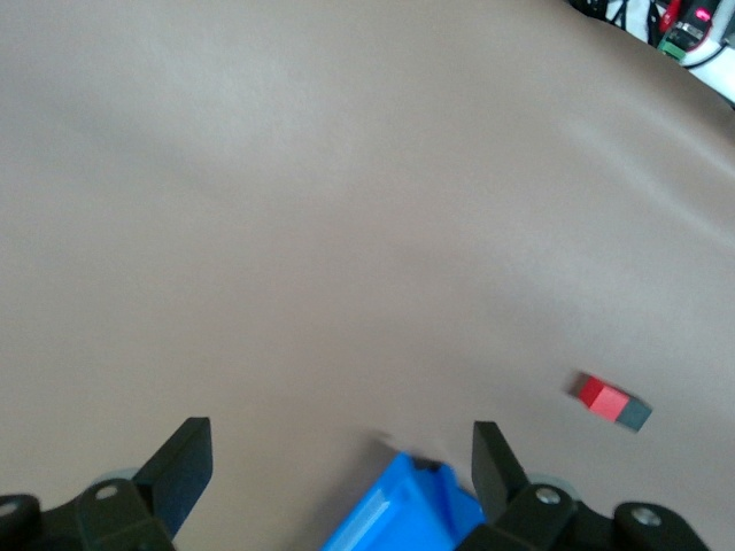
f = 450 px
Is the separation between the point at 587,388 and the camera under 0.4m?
Nope.
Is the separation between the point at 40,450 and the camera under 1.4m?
Yep.
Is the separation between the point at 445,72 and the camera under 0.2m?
Nope.
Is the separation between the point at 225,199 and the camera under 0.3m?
Nope.
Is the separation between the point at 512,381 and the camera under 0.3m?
Nope.
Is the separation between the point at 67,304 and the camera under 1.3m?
Yep.
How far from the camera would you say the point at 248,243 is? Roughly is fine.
0.51m.
